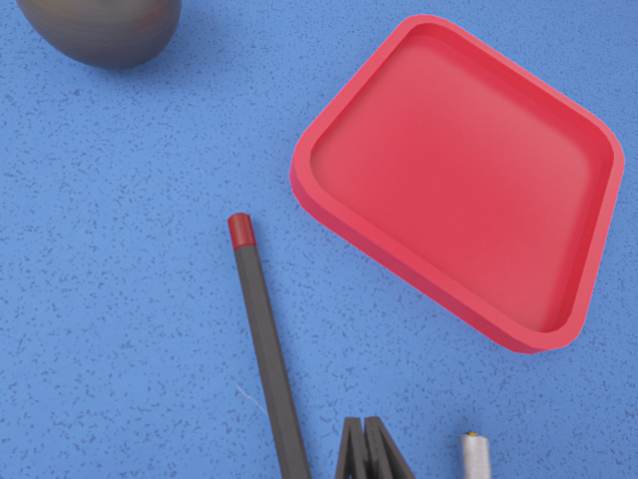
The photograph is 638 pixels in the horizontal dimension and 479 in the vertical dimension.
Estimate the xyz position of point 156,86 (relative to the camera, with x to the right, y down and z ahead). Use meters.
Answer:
(-0.069, -0.065, 0.176)

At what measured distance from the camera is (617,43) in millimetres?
283

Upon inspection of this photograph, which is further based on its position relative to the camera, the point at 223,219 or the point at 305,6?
the point at 305,6

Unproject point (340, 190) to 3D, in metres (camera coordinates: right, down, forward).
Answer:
(0.009, -0.021, 0.174)

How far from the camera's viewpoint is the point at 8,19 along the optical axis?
17.2 cm

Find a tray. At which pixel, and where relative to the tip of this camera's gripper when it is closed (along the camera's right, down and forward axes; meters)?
[467,183], offset (0.058, -0.074, 0.092)

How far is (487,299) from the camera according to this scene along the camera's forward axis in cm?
16.9

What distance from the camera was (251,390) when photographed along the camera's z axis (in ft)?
0.447

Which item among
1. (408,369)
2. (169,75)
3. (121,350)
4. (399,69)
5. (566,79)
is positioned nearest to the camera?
(121,350)

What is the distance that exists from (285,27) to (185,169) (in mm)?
98

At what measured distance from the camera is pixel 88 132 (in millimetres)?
160

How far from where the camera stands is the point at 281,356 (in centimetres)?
13.7

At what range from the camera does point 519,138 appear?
214 millimetres

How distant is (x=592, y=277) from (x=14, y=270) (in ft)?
0.716

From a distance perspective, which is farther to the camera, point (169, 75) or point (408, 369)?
point (169, 75)

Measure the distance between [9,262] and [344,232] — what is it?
0.374 ft

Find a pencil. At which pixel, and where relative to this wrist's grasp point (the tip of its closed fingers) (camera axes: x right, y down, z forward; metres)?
(268,351), offset (-0.027, -0.012, 0.034)

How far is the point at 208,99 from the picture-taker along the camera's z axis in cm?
18.0

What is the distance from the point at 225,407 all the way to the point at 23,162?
0.112 metres
